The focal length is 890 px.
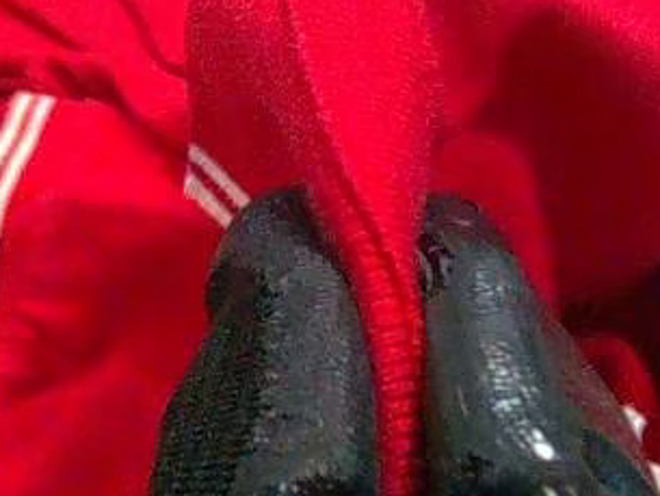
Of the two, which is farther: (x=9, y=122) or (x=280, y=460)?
(x=9, y=122)

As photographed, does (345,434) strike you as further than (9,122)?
No

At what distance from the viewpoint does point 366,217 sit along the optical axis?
0.228 ft

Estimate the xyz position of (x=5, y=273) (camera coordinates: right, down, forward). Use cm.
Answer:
(-7.9, 0.6, 21.2)

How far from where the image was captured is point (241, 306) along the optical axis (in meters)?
0.066

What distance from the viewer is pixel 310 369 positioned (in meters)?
0.061

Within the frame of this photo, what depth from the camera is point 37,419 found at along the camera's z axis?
0.182 m

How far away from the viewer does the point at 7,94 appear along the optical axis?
306 mm

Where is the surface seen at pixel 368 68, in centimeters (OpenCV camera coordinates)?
(0.4, -1.7, 8.2)

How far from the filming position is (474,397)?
61 mm

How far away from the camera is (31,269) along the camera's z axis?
0.678 feet

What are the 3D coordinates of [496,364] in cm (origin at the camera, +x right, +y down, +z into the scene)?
(1.2, 0.8, 6.3)

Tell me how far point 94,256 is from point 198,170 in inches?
3.29

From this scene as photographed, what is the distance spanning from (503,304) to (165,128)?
0.205 metres

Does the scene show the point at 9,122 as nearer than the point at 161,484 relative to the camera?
No

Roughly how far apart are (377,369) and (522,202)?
60 millimetres

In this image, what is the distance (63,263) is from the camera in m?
0.202

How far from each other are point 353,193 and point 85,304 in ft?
0.459

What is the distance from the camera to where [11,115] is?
26.3cm

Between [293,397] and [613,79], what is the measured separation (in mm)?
68
